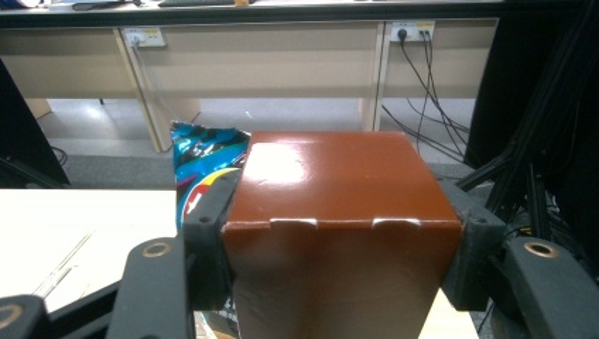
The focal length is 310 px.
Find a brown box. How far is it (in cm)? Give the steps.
Pixel: (342, 230)
Edges: (223, 235), (459, 235)
Apparent span = 459 − 223 = 236 px
Actual span ≈ 5.4 cm
Distance from the camera = focal length × actual span ÷ apparent span = 310 × 5.4 ÷ 236 = 7.1 cm
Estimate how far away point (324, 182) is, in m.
0.081
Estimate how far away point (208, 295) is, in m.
0.076
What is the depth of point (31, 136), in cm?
119.2
